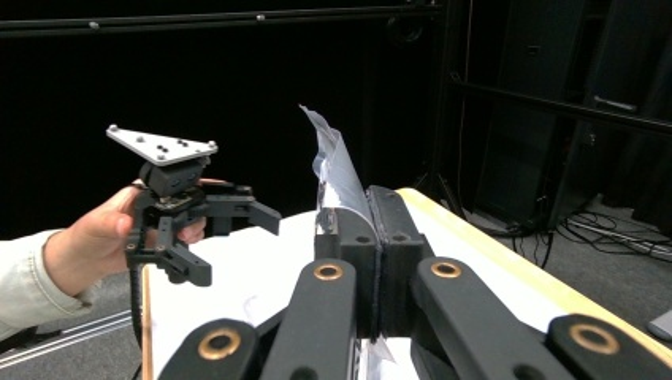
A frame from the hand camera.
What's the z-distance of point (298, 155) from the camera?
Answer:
about 140.5 centimeters
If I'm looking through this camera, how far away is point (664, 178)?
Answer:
about 167.0 centimeters
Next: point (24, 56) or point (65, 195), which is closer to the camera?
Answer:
point (24, 56)
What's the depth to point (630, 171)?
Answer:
about 180.6 centimeters
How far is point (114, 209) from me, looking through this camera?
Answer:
about 31.4 centimeters
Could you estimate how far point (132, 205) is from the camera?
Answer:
about 32.3 centimeters
